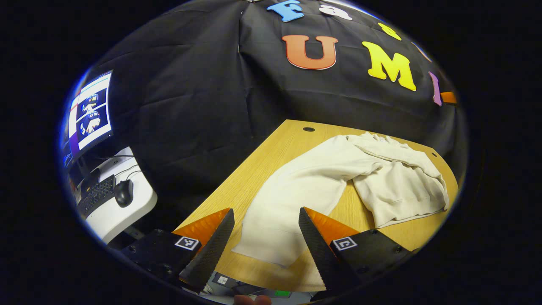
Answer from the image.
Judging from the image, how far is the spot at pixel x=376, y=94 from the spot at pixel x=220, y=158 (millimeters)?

Roughly 927 millimeters.

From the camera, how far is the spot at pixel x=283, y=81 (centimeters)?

Roughly 61.0 centimeters.

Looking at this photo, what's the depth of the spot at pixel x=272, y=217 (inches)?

Roughly 6.9 inches.

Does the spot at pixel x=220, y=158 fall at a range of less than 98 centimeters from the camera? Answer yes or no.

Yes.

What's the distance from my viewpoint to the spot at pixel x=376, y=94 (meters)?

Roughly 0.466 meters.

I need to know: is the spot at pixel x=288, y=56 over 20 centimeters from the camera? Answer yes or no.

Yes.

